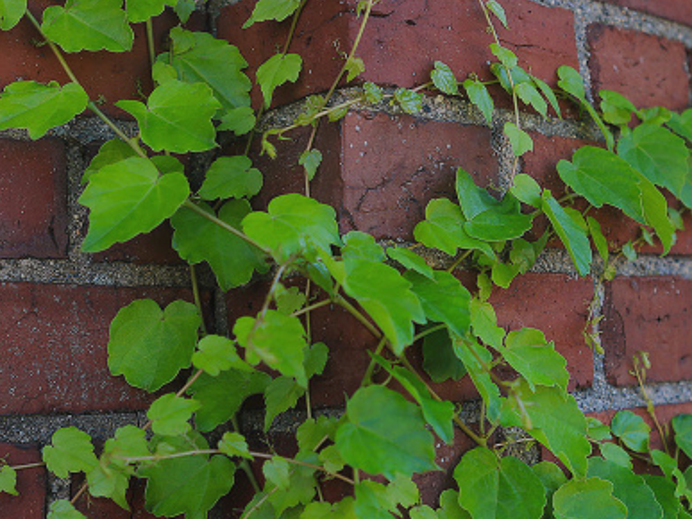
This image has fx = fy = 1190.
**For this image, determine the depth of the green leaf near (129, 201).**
454 millimetres, roughly.

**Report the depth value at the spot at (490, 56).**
532 millimetres or so.

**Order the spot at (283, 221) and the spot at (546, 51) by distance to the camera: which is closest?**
The spot at (283, 221) sits closer.

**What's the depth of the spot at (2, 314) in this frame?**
Roughly 489 millimetres.

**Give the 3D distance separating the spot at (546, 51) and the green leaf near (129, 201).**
About 222 millimetres, straight-line.

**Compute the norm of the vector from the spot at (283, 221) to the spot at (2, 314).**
Estimated: 132 millimetres.

